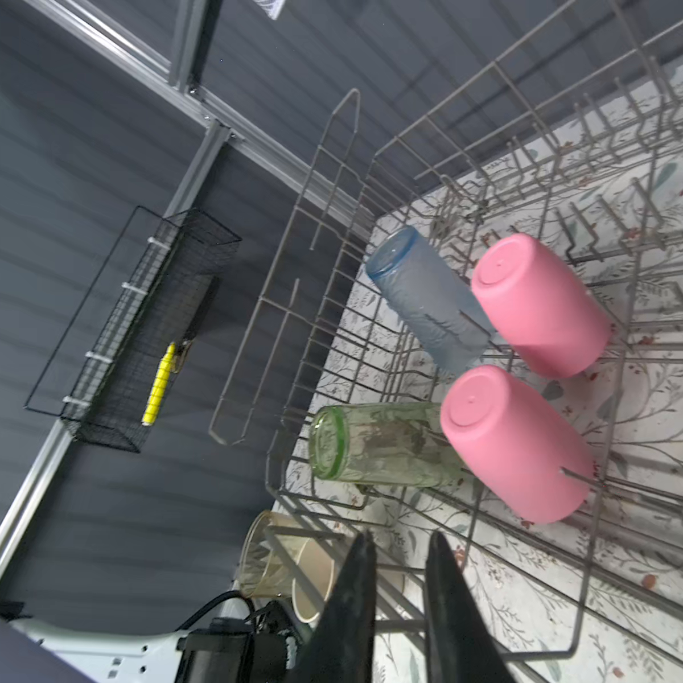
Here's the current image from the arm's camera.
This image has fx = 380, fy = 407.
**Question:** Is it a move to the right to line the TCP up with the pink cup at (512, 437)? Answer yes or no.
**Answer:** Yes

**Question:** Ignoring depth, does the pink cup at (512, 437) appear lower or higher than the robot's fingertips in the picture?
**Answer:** Higher

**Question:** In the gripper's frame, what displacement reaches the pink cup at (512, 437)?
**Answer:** Right 3.0 inches / down 3.2 inches / forward 5.1 inches

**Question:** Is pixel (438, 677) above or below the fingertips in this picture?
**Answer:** Below

